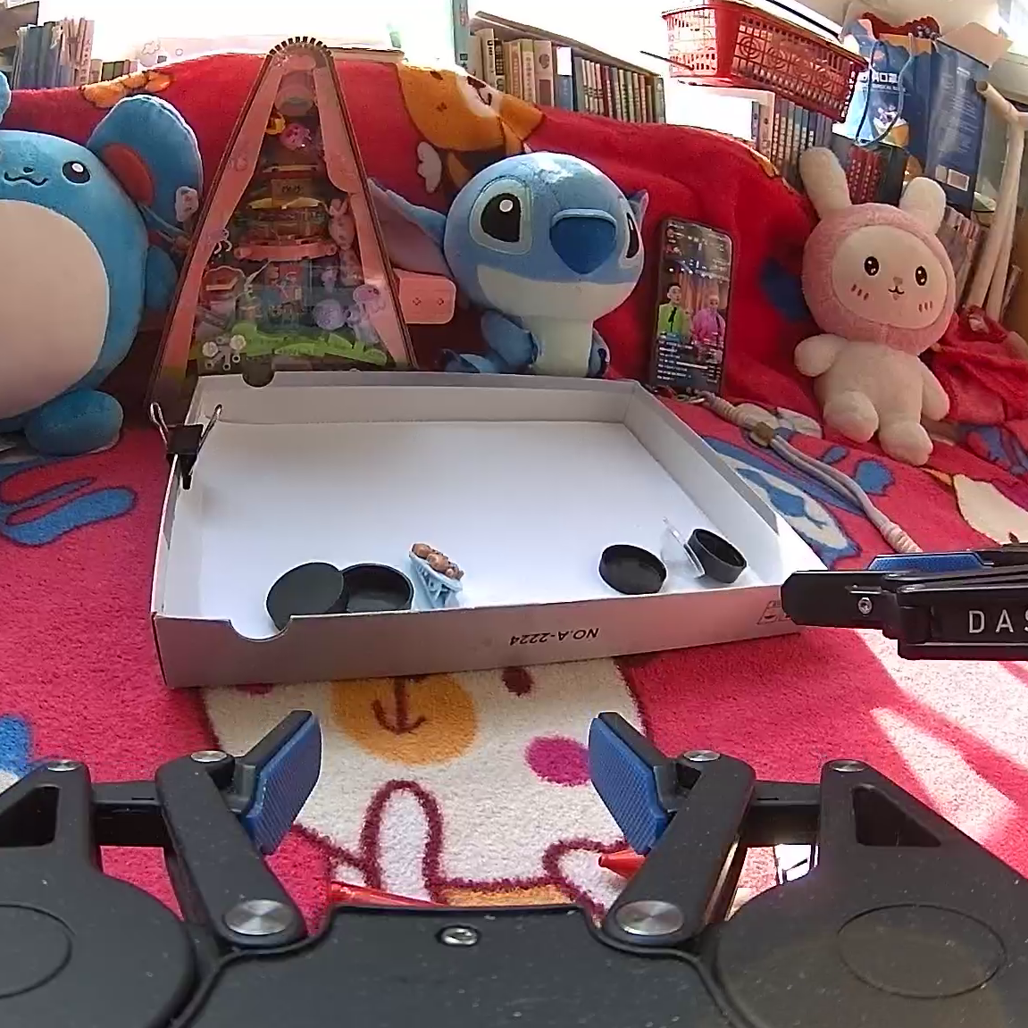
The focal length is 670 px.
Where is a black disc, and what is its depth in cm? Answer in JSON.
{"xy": [629, 566], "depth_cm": 32.2}
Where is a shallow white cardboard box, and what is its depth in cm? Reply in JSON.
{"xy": [519, 477], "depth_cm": 38.5}
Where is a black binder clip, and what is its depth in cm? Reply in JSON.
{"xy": [182, 437], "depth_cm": 30.6}
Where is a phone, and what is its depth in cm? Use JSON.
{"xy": [693, 292], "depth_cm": 53.5}
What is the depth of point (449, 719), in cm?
23.6
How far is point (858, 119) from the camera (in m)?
0.553
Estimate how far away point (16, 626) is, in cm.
23.2
